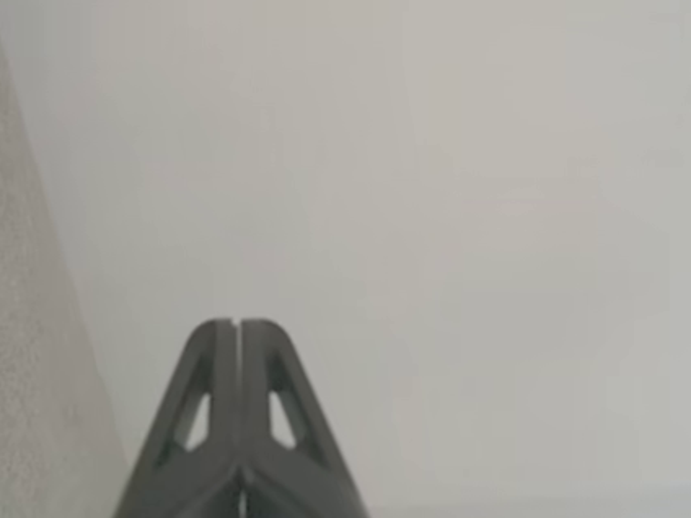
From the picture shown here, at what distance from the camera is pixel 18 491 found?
325 mm

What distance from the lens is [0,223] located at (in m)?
0.343

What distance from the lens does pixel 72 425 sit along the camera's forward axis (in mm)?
409

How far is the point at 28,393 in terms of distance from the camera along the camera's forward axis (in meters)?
0.351

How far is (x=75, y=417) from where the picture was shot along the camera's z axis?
416 millimetres
